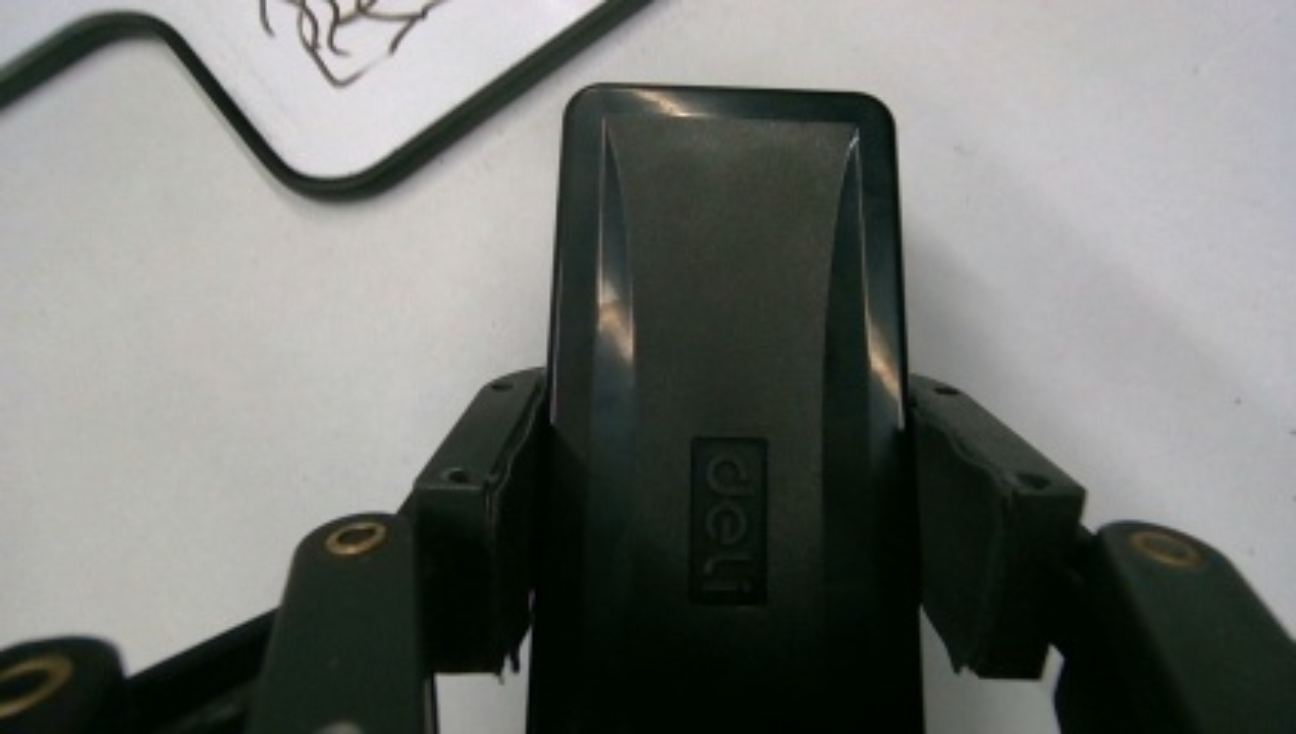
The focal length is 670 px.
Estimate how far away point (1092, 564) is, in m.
0.06
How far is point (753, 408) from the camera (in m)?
0.08
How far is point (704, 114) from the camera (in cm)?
8.5
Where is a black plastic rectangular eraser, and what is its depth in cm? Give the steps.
Pixel: (725, 591)
Endpoints: (551, 409), (903, 409)
Size in pixels = 903 - 551 = 352 px
Real size ≈ 4.2 cm
Distance from the camera = focal length * real size / size in pixels = 670 * 4.2 / 352 = 8.0 cm
